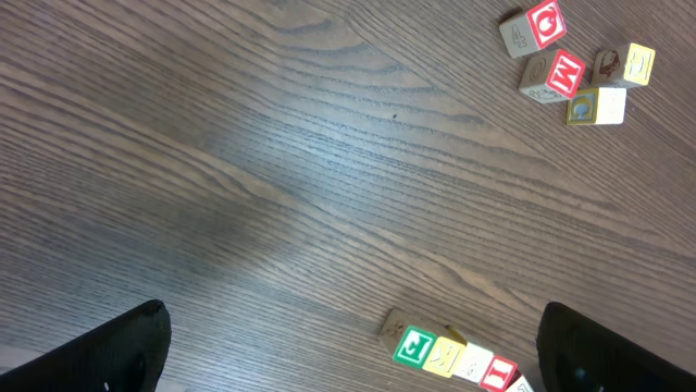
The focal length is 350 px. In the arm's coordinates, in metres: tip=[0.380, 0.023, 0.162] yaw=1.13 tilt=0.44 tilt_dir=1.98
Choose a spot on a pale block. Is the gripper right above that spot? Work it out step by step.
Pale block: pixel (551, 76)
Spot straight below the gripper: (278, 214)
Offset right in the picture ~ 0.207 m
Offset up in the picture ~ 0.105 m
Picture right, in the arm's axes = (cos(yaw), sin(yaw)) = (cos(1.13), sin(1.13)) = (0.427, 0.904)
Picture up, in the arm's axes = (-sin(yaw), cos(yaw)) = (-0.904, 0.427)
Move = offset right * picture right + offset up * picture up = 0.207 * (0.427, 0.904) + 0.105 * (-0.904, 0.427) = (-0.007, 0.232) m
Target = tip + move = (0.380, 0.023) + (-0.007, 0.232) = (0.373, 0.255) m
Distance to move = sqrt((-0.007)**2 + 0.232**2) = 0.232 m
Lined up (within 0.02 m)? 0.232 >= 0.02, so no
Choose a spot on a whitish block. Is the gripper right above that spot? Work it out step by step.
Whitish block: pixel (598, 103)
Spot straight below the gripper: (278, 214)
Offset right in the picture ~ 0.259 m
Offset up in the picture ~ 0.088 m
Picture right, in the arm's axes = (cos(yaw), sin(yaw)) = (cos(1.13), sin(1.13)) = (0.427, 0.904)
Picture up, in the arm's axes = (-sin(yaw), cos(yaw)) = (-0.904, 0.427)
Move = offset right * picture right + offset up * picture up = 0.259 * (0.427, 0.904) + 0.088 * (-0.904, 0.427) = (0.031, 0.272) m
Target = tip + move = (0.380, 0.023) + (0.031, 0.272) = (0.411, 0.295) m
Distance to move = sqrt(0.031**2 + 0.272**2) = 0.274 m
Lined up (within 0.02 m)? 0.274 >= 0.02, so no
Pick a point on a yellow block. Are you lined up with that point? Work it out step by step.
Yellow block: pixel (443, 359)
Spot straight below the gripper: (278, 214)
Offset right in the picture ~ 0.124 m
Offset up in the picture ~ -0.118 m
Picture right, in the arm's axes = (cos(yaw), sin(yaw)) = (cos(1.13), sin(1.13)) = (0.427, 0.904)
Picture up, in the arm's axes = (-sin(yaw), cos(yaw)) = (-0.904, 0.427)
Move = offset right * picture right + offset up * picture up = 0.124 * (0.427, 0.904) + (-0.118) * (-0.904, 0.427) = (0.160, 0.062) m
Target = tip + move = (0.380, 0.023) + (0.160, 0.062) = (0.540, 0.085) m
Distance to move = sqrt(0.160**2 + 0.062**2) = 0.172 m
Lined up (within 0.02 m)? 0.172 >= 0.02, so no
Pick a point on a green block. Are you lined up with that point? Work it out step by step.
Green block: pixel (417, 343)
Spot straight below the gripper: (278, 214)
Offset right in the picture ~ 0.101 m
Offset up in the picture ~ -0.101 m
Picture right, in the arm's axes = (cos(yaw), sin(yaw)) = (cos(1.13), sin(1.13)) = (0.427, 0.904)
Picture up, in the arm's axes = (-sin(yaw), cos(yaw)) = (-0.904, 0.427)
Move = offset right * picture right + offset up * picture up = 0.101 * (0.427, 0.904) + (-0.101) * (-0.904, 0.427) = (0.134, 0.048) m
Target = tip + move = (0.380, 0.023) + (0.134, 0.048) = (0.514, 0.071) m
Distance to move = sqrt(0.134**2 + 0.048**2) = 0.142 m
Lined up (within 0.02 m)? 0.142 >= 0.02, so no
